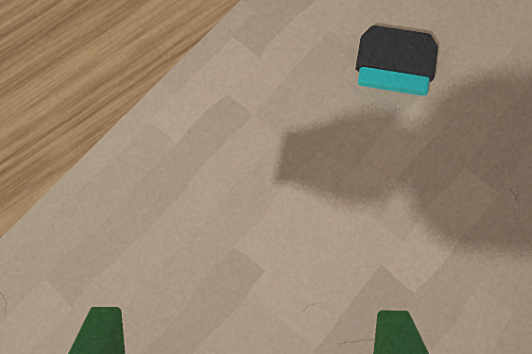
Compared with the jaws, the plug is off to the right.
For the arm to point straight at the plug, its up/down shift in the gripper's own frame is 0.045 m up.
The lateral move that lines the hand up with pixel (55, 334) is 0.087 m left.
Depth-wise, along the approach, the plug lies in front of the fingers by 0.158 m.
